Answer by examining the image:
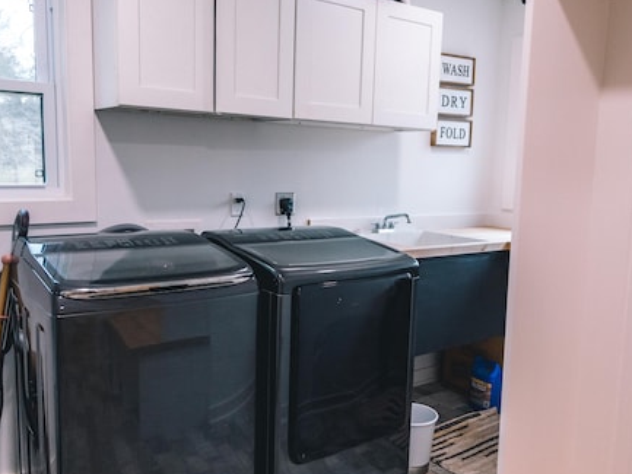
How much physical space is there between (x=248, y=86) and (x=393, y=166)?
118 cm

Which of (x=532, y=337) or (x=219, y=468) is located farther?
(x=219, y=468)

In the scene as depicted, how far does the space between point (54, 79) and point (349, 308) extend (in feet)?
4.73

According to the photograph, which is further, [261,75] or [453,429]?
[453,429]

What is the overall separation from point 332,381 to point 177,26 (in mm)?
1408

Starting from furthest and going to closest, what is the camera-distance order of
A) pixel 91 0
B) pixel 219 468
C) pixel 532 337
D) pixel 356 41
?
pixel 356 41 > pixel 91 0 > pixel 219 468 > pixel 532 337

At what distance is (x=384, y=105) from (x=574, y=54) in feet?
4.89

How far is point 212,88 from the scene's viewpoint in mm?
2341

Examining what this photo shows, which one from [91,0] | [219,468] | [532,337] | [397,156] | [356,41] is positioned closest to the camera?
[532,337]

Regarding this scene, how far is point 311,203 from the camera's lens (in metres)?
3.02

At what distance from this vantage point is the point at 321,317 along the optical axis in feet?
6.79

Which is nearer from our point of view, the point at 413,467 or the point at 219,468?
the point at 219,468

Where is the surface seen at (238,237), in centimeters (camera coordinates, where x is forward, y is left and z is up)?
(235, 30, 0)

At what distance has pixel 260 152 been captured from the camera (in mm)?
2825

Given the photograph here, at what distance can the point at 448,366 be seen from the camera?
359 cm

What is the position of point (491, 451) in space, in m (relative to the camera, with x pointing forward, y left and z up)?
(2.72, -0.82, -1.00)

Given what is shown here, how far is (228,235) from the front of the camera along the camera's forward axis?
2.36m

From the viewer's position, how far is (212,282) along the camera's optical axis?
186 cm

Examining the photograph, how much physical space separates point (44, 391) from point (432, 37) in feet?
7.63

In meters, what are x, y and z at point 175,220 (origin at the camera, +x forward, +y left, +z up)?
(2.62, 0.60, 0.07)

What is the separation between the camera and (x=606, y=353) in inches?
59.4

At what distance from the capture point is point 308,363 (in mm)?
2060

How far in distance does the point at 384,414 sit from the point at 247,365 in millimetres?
641
